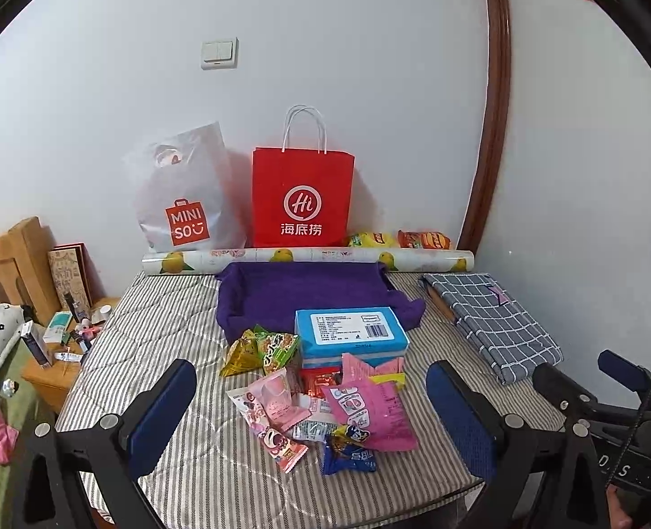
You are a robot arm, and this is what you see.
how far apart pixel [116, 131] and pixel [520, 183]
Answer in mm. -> Around 1127 mm.
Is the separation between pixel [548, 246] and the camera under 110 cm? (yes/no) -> Yes
